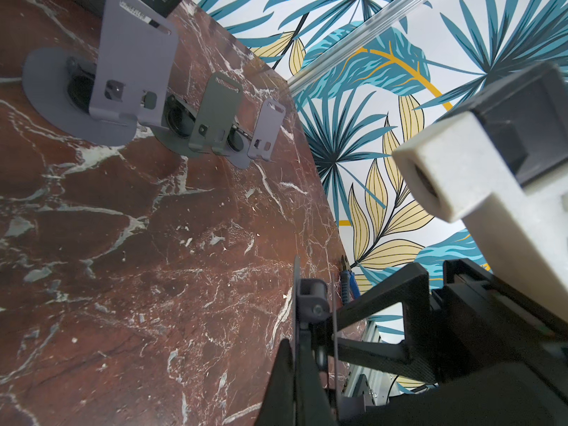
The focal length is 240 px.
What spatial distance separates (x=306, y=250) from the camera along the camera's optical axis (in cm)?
49.0

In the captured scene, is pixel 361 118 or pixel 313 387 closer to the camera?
pixel 313 387

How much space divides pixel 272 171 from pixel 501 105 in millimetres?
422

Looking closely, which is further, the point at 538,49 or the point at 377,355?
the point at 538,49

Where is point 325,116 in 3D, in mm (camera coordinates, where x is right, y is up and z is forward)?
(131, 284, 742)

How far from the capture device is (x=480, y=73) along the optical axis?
54.4 centimetres

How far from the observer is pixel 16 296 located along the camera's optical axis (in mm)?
154

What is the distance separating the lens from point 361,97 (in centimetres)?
68.4

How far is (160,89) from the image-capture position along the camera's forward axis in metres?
0.222

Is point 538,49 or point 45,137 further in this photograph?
point 538,49

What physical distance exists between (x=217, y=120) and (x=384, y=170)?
52.2 cm

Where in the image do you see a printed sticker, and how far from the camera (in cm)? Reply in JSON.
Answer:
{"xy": [141, 15], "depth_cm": 18.2}

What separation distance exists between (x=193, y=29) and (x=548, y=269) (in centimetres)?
51.1

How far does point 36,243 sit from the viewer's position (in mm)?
170

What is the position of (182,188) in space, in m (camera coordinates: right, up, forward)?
(-0.118, 0.027, 0.285)

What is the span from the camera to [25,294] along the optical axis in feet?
0.516

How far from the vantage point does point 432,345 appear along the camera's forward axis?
0.138 metres

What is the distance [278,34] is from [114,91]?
0.528 meters
